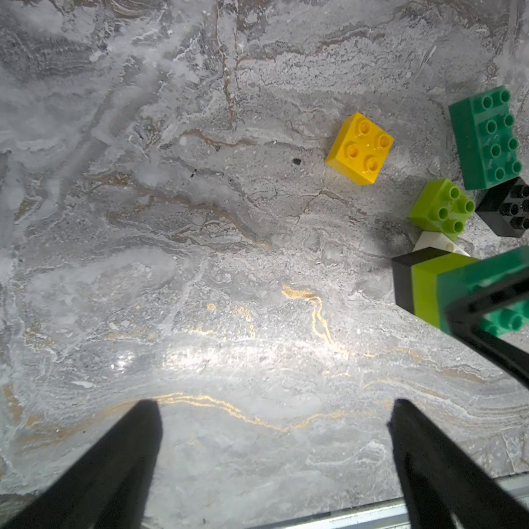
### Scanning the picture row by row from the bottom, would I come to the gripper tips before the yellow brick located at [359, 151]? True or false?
true

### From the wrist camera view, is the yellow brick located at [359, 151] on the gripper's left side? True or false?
false

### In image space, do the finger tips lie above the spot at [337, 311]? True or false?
false

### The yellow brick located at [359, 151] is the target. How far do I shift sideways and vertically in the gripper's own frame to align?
5.3 cm right, 5.7 cm up

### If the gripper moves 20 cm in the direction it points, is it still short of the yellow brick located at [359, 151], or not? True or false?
false

